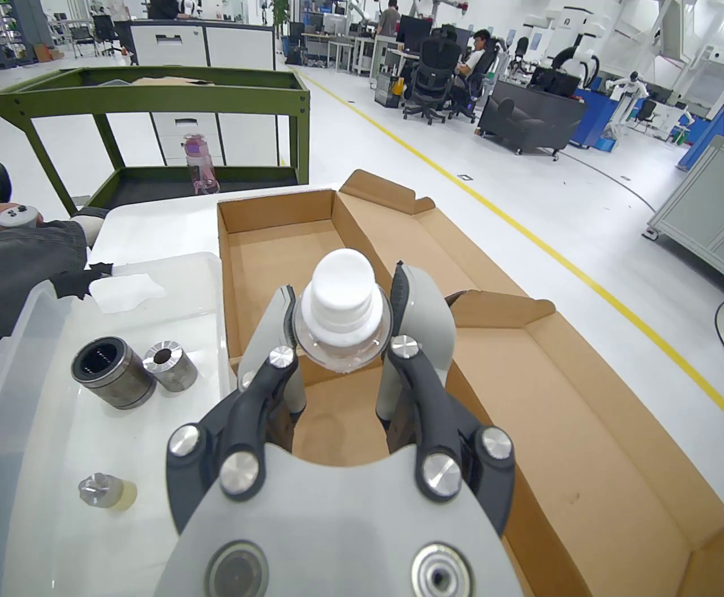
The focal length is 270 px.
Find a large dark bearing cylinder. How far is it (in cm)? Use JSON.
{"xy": [104, 376], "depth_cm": 24.2}
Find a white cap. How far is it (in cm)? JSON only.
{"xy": [343, 297], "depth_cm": 8.8}
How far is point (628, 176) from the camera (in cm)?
330.8
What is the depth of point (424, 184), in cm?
221.5
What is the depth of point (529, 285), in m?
1.44
